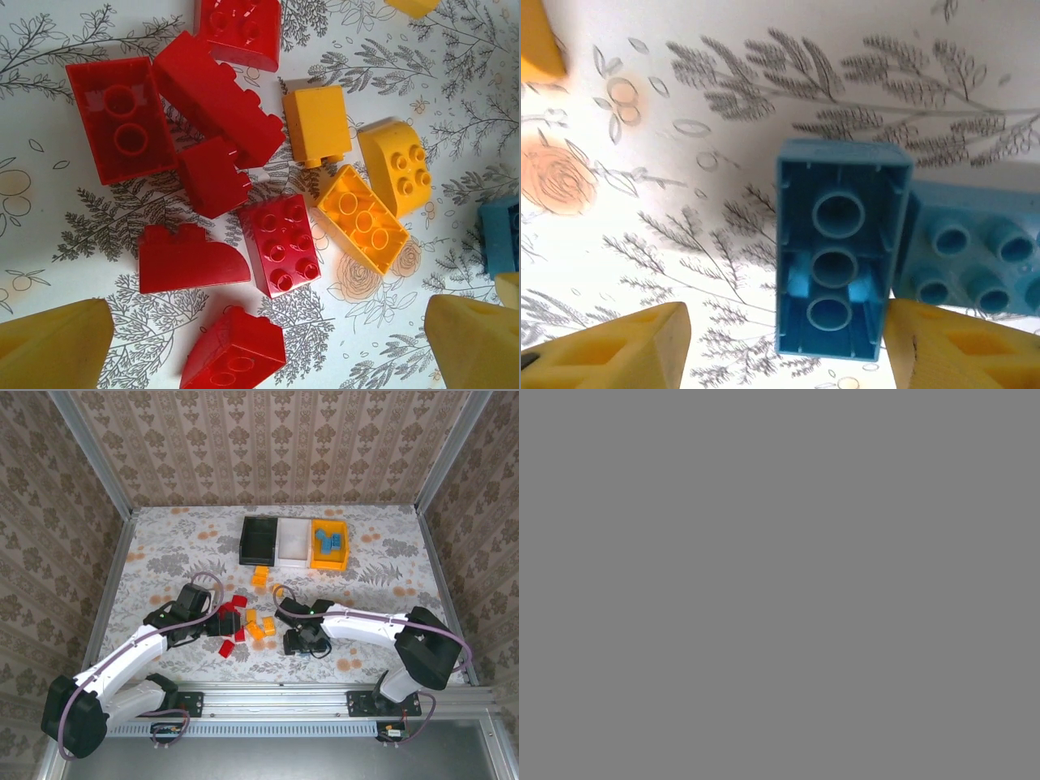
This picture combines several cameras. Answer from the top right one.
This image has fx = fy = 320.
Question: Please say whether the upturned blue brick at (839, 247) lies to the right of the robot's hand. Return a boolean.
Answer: true

